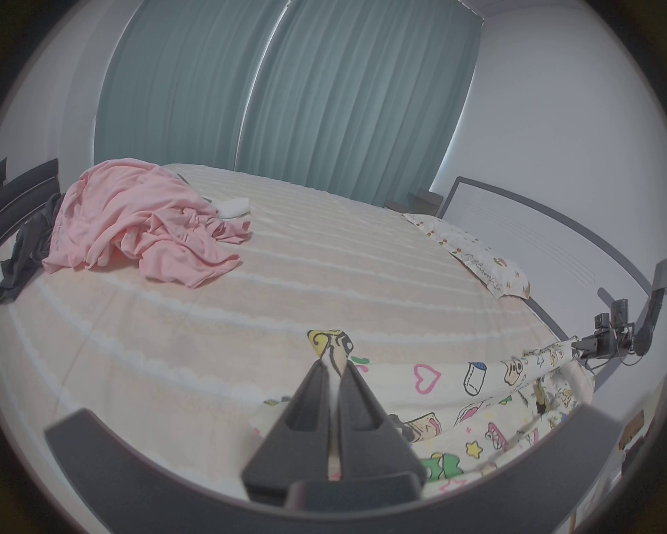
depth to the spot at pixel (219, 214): 0.35 metres
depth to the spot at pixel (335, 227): 0.53 metres
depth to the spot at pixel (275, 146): 1.11 metres
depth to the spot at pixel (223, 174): 0.80 metres
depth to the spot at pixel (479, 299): 0.41 metres
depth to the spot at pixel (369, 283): 0.32 metres
